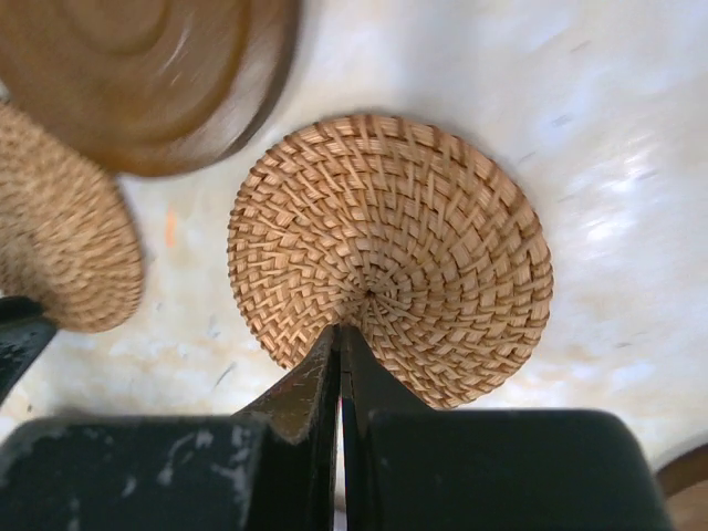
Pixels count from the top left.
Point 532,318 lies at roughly 0.125 metres from the camera.
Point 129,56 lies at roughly 0.125 metres from the camera.
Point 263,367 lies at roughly 0.179 metres from the camera.
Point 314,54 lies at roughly 0.116 metres from the camera.
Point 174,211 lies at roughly 0.154 metres from the camera.
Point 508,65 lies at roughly 0.105 metres from the camera.
